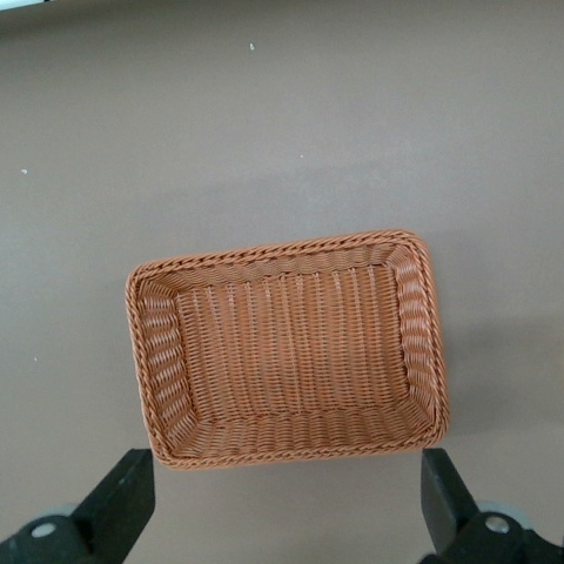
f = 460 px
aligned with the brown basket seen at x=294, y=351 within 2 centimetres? Nope
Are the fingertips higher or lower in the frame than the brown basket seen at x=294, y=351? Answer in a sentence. In the frame, the fingertips appear lower than the brown basket seen at x=294, y=351.
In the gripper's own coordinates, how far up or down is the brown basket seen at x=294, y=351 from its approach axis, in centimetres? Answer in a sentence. The TCP, moving up or down in the gripper frame to center on the brown basket seen at x=294, y=351, needs to go 5.0 centimetres down.
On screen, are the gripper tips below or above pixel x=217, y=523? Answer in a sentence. The gripper tips appear above pixel x=217, y=523 in the photo.
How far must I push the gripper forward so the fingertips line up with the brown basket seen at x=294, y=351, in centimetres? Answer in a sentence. The remaining forward travel before the fingers are even with the brown basket seen at x=294, y=351 is 38.6 centimetres.
